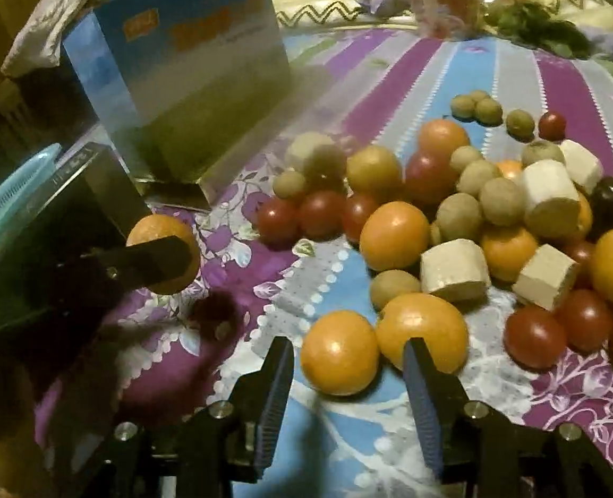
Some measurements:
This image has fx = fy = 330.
In this image, the depth of pixel (560, 328) is roughly 4.3 inches.
The z-distance from the camera to pixel (346, 408) is 5.3 inches.
Of pixel (460, 123) and pixel (379, 427), the lower depth value goes to pixel (379, 427).
Of pixel (487, 28) and pixel (390, 214), the more remote from the camera is pixel (487, 28).
The vector from pixel (487, 28) to pixel (560, 328) has a length of 24.2 inches.
The estimated depth of pixel (246, 11) from the camera is 9.2 inches.
